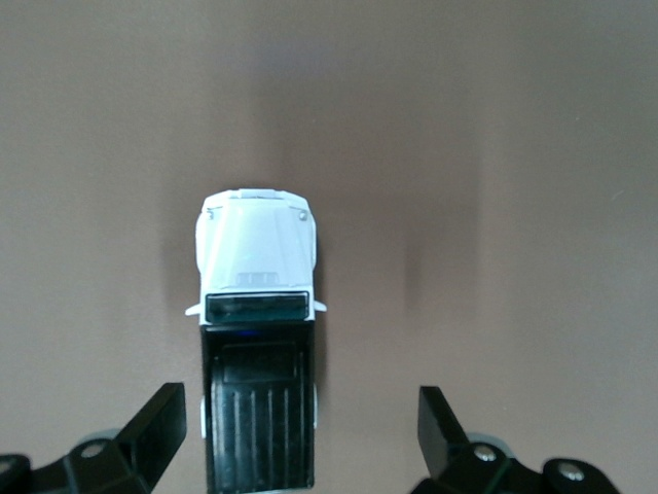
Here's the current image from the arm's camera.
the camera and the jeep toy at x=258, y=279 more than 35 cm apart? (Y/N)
N

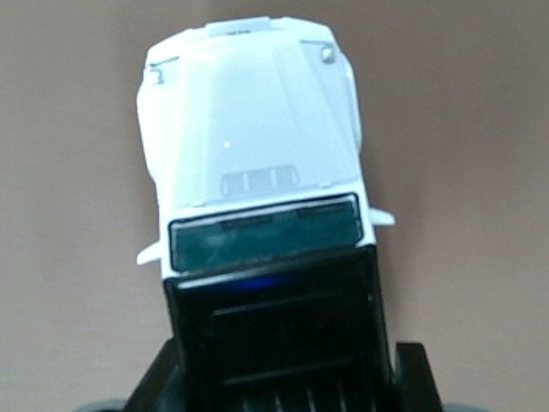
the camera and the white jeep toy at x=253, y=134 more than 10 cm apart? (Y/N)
Y

